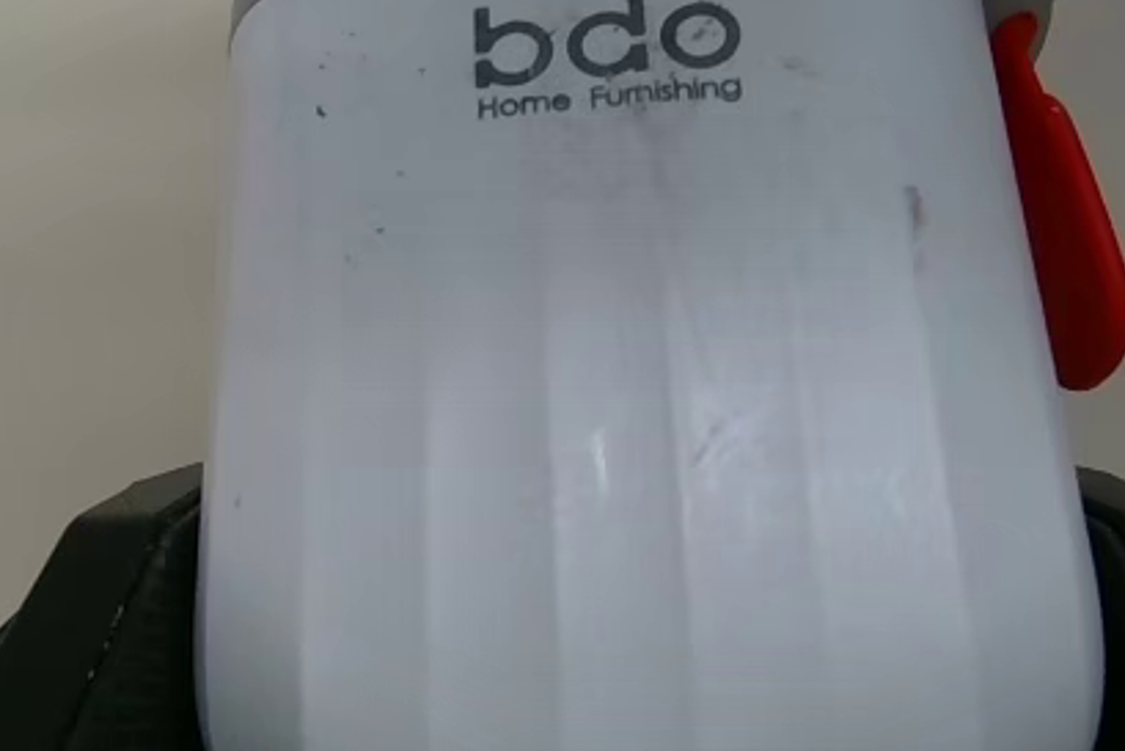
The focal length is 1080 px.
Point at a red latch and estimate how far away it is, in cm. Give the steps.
Location: (1082, 273)
Opposite edges: (1029, 17), (1104, 381)
Span in the image = √((1104 − 1029)² + (381 − 17)²) = 372 px
Actual span ≈ 3.2 cm
Depth = focal length × actual span ÷ span in the image = 1080 × 3.2 ÷ 372 = 9.3 cm
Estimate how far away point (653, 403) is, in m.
0.07
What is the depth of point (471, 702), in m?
0.06
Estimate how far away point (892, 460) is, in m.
0.07
